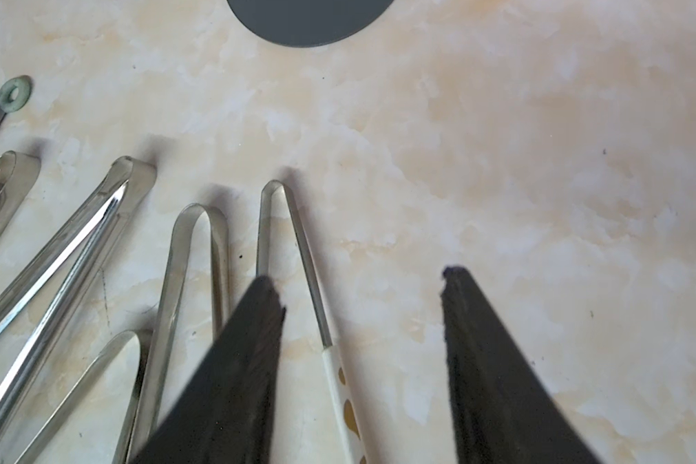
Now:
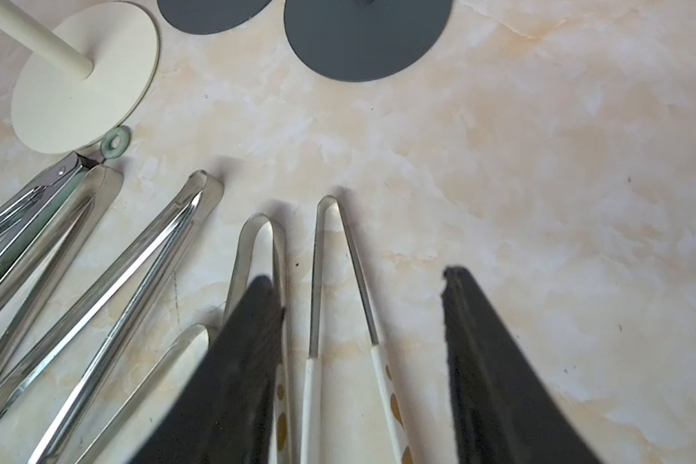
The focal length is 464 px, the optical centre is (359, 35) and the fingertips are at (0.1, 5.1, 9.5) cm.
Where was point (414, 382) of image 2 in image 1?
[369, 381]
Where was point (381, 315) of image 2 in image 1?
[333, 310]
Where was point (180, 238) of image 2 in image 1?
[106, 231]
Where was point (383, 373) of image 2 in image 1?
[334, 372]
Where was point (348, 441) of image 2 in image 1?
[298, 446]
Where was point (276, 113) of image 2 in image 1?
[214, 85]
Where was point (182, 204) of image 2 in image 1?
[108, 193]
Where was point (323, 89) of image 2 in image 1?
[267, 56]
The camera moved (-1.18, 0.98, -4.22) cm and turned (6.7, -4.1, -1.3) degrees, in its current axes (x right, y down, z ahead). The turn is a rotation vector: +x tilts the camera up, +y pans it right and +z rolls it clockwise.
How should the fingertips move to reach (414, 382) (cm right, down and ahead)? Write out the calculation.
In image 1: (369, 381)
Lens distortion: small
With the camera's turn undone = (369, 381) rotated by (-6.7, 4.1, 1.3) degrees = (396, 476)
Parallax in y = 476 − 382 = 94 px
Pixels from centre = 476 − 35 = 441 px
Depth = (focal length × move down − pixels from centre × move ahead) / parallax = (464 × 0.98 − 441 × (-4.22)) / 94 = (454.72 − (-1861.02)) / 94 = 2315.74 / 94 = 24.6 cm
Right of the camera ≈ 2.9 cm
Down from the camera ≈ 17.2 cm
From the fingertips = (right, down, depth) − fingertips = (2.9, 17.2, 24.6) − (0.1, 5.1, 9.5) = (2.8, 12.1, 15.1) cm
If I closed now, would that point be between the fingertips? no
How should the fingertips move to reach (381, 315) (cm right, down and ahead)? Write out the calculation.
In image 1: (333, 310)
Lens distortion: small
With the camera's turn undone = (333, 310) rotated by (-6.7, 4.1, 1.3) degrees = (358, 388)
Parallax in y = 388 − 315 = 73 px
Pixels from centre = 388 − 35 = 353 px
Depth = (focal length × move down − pixels from centre × move ahead) / parallax = (464 × 0.98 − 353 × (-4.22)) / 73 = (454.72 − (-1489.66)) / 73 = 1944.38 / 73 = 26.6 cm
Right of the camera ≈ 1.2 cm
Down from the camera ≈ 15.0 cm
From the fingertips = (right, down, depth) − fingertips = (1.2, 15.0, 26.6) − (0.1, 5.1, 9.5) = (1.1, 9.9, 17.1) cm
If I closed now, would that point be between the fingertips? no
